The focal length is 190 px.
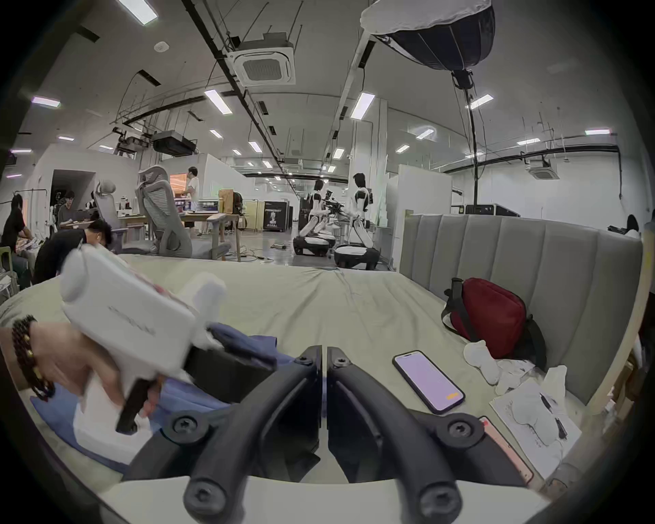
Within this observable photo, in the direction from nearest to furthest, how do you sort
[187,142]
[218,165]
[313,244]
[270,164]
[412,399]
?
[412,399] < [313,244] < [187,142] < [218,165] < [270,164]

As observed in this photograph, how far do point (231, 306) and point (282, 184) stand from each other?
8.307 m

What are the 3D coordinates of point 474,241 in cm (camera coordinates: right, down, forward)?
(50.5, -7.1, 54.7)

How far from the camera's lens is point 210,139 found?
22.082ft

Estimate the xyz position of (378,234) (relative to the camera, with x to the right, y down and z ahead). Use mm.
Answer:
(1016, -551, 3784)

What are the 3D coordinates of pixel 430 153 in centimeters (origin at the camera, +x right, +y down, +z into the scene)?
(472.0, -500.1, 723.9)

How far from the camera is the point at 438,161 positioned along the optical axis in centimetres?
750.1

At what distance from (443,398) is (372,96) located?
4.474 metres

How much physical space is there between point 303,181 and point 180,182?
511.4 centimetres

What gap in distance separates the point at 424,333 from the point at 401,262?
2.180 ft

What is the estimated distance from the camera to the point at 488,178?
4967mm

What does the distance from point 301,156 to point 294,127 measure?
1409 mm

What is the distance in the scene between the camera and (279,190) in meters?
7.913

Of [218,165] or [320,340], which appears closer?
[320,340]

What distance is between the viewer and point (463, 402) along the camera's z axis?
223mm

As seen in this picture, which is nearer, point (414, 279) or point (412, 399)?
point (412, 399)

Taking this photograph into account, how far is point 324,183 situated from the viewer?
12.432 ft

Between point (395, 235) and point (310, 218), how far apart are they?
5.711ft

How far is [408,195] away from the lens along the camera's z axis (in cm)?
284.7

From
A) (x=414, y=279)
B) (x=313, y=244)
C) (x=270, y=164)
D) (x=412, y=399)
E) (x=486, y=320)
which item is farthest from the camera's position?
(x=270, y=164)

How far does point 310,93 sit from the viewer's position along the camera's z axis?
15.830ft

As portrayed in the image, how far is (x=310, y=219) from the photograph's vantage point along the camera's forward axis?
3.815m

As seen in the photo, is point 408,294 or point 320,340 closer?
point 320,340
